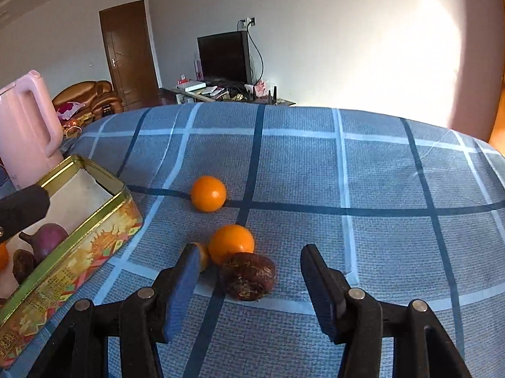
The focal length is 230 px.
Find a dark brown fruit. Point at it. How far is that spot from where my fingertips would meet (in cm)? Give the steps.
Where the fingertips would meet: at (251, 252), depth ~ 12.9 cm
Dark brown fruit: at (247, 275), depth ~ 14.2 cm
Forward = object depth - fingertip depth = 14.2 - 12.9 = 1.3 cm
Right of the fingertips ~ -0.2 cm
Down from the fingertips ~ 1.9 cm
Distance = sqrt(forward**2 + right**2 + down**2) = sqrt(1.3**2 + (-0.2)**2 + 1.9**2) = 2.3 cm
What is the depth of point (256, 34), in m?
1.44
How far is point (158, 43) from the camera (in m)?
3.14
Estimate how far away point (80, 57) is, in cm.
259.8
